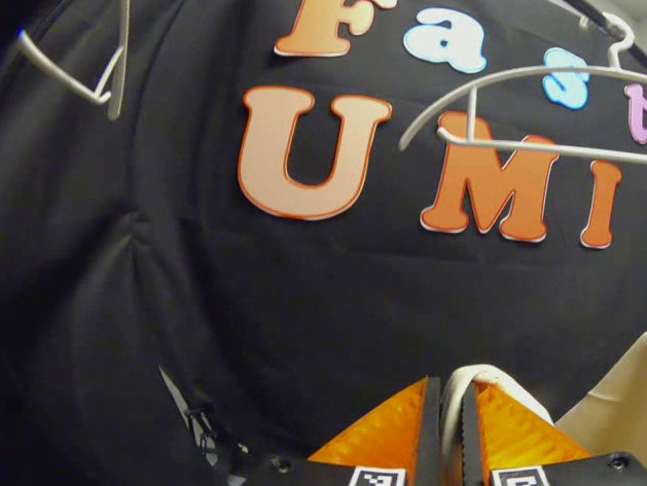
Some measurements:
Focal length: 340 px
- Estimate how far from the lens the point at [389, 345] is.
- 0.695 m, roughly.
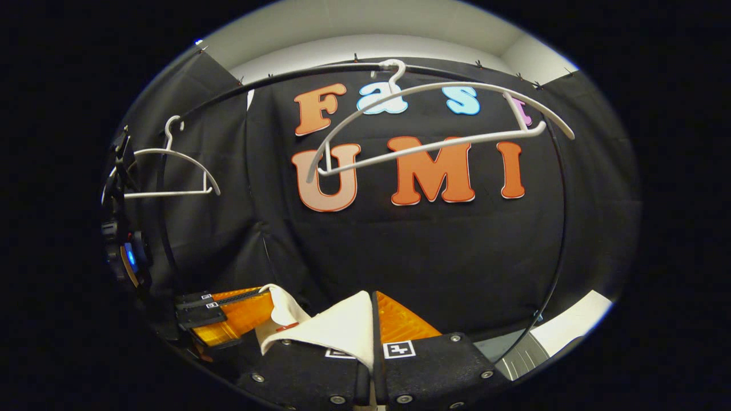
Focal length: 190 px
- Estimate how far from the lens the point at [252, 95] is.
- 0.678 m, roughly.
